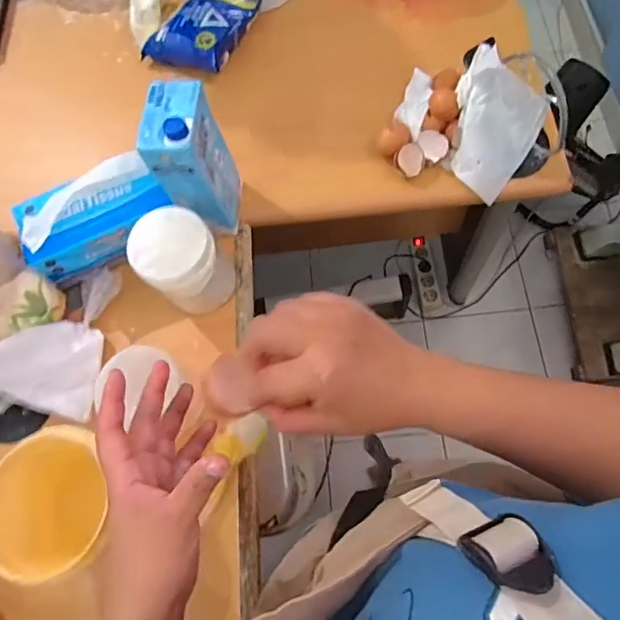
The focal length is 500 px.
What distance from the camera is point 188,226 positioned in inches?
21.68

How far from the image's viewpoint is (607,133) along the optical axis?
57.60 inches

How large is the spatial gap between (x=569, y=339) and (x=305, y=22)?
1.031 meters

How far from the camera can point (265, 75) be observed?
840mm

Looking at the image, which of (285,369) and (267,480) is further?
(267,480)

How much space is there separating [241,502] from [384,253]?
965 millimetres

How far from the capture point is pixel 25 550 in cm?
50.7

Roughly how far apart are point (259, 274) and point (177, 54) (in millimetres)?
703

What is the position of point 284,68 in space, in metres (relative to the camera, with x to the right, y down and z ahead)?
(-0.042, -0.417, 0.839)

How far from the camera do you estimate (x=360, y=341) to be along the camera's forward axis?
1.040 feet

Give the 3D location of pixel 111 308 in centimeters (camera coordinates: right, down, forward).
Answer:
(-25.2, -0.6, 66.1)

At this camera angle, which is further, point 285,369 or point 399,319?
point 399,319

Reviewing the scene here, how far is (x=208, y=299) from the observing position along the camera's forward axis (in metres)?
0.655

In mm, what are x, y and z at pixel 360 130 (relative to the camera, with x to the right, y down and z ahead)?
(81, -284, 767)

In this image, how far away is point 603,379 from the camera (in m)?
1.225

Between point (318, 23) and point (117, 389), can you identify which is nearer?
point (117, 389)

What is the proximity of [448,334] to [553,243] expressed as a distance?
0.398 m

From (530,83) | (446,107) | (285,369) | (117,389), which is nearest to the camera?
(285,369)

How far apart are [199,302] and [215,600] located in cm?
33.5

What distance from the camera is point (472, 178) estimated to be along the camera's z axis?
2.186ft

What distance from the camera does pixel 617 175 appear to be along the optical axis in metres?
1.442

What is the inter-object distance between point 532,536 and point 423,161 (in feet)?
1.934

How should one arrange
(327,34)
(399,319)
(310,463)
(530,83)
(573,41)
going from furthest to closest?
(573,41)
(399,319)
(310,463)
(327,34)
(530,83)
